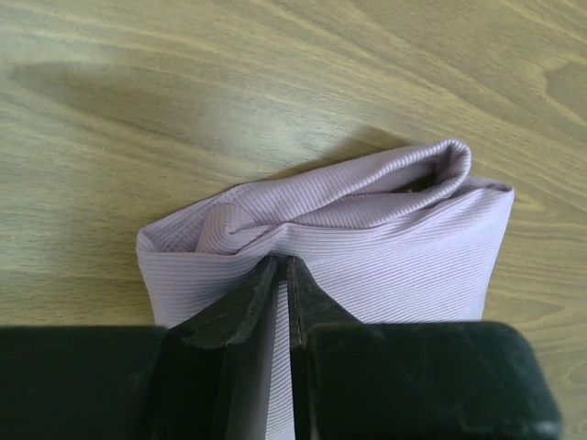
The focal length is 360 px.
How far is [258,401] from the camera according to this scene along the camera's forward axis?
3.35 inches

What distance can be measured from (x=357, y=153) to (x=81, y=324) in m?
0.135

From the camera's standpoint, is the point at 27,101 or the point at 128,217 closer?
the point at 27,101

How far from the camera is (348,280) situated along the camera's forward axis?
0.522 ft

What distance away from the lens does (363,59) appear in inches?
5.98

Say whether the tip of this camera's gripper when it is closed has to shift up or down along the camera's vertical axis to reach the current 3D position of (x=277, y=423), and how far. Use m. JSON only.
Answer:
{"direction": "down", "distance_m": 0.068}

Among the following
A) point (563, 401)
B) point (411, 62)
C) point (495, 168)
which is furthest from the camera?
point (563, 401)

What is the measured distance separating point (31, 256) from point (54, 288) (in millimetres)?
14

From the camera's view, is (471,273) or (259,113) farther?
(471,273)

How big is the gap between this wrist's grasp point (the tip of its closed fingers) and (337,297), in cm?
3.2

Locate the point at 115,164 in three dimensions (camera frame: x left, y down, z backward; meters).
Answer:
(0.064, -0.021, -0.126)

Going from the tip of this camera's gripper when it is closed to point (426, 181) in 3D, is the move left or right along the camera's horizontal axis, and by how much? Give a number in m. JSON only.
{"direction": "right", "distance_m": 0.068}

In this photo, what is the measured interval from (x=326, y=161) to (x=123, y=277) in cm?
9.6

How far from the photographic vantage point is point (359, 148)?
0.538 feet

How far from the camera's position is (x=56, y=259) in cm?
12.7

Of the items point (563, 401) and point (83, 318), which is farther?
point (563, 401)

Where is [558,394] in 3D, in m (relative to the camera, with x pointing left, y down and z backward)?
(-0.240, 0.155, -0.325)

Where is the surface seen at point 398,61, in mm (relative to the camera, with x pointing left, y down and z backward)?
(-46, -73, -159)

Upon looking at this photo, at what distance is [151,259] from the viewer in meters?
0.130

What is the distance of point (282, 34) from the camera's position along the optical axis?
13.6cm

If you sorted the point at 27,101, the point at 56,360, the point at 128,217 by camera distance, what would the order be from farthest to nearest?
the point at 128,217
the point at 27,101
the point at 56,360

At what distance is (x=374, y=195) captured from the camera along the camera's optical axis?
159 millimetres

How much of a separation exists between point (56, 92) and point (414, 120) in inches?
5.73

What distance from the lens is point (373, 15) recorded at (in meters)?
0.148

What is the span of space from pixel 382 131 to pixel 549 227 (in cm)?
16.1

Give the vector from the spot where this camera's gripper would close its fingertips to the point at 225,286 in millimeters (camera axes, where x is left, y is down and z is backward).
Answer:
(22, 7, 11)

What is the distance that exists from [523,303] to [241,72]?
250mm
